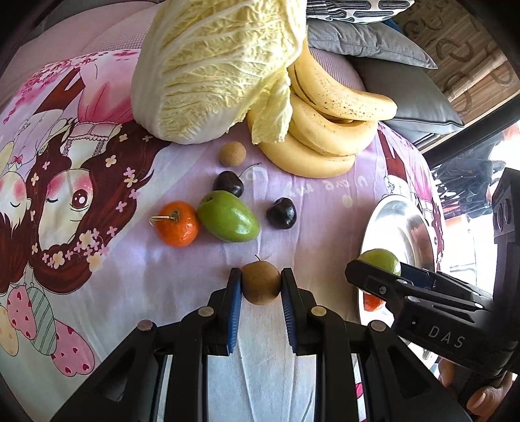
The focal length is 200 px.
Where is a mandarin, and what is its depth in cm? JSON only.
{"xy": [177, 223], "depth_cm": 14.0}
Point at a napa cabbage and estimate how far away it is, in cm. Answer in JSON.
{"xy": [214, 68], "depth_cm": 8.3}
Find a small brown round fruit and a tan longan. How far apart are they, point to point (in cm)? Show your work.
Small brown round fruit: pixel (261, 283), depth: about 10.6 cm
Tan longan: pixel (231, 153), depth: about 17.5 cm
Offset across the image: about 10.1 cm
Depth offset = 17.5 - 10.6 = 6.9 cm
Total distance = sqrt(offset across the image^2 + depth offset^2) = sqrt(10.1^2 + 6.9^2) = 12.2 cm
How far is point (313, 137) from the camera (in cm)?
17.4
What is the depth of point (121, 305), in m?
0.129
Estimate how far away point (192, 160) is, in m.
0.181
